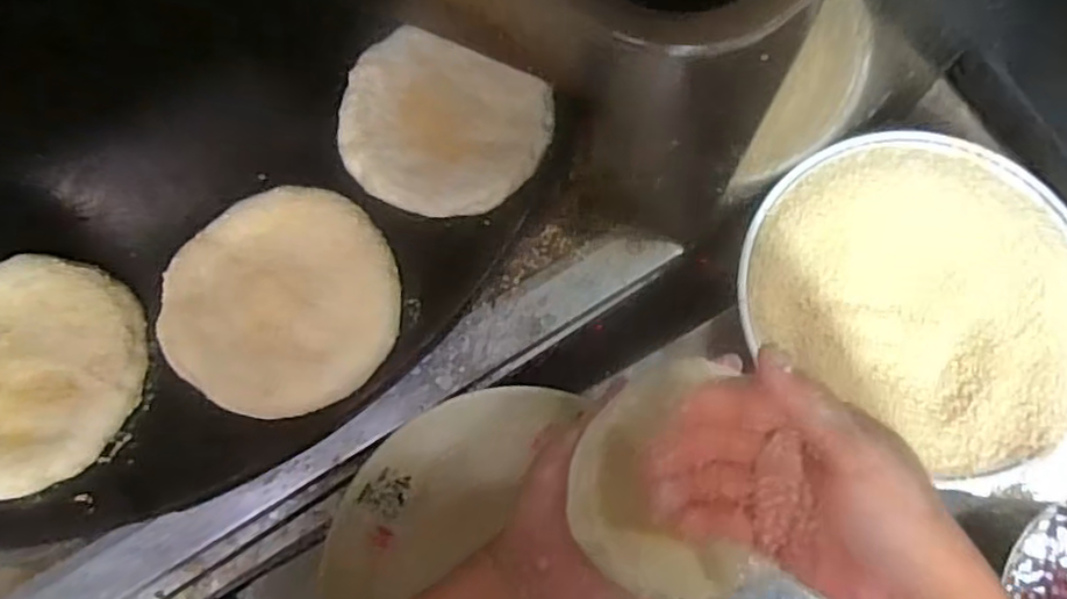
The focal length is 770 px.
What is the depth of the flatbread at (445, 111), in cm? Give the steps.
Endpoints: (344, 89), (537, 170)
Real size ≈ 13.8 cm
Apparent size = √((537 − 344)² + (170 − 89)²) = 209 px
Distance = focal length × real size ÷ apparent size = 770 × 13.8 ÷ 209 = 50.8 cm
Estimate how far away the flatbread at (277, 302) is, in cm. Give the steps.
Endpoints: (159, 302), (402, 302)
Real size ≈ 14.9 cm
Apparent size = 402 − 159 = 243 px
Distance = focal length × real size ÷ apparent size = 770 × 14.9 ÷ 243 = 47.2 cm
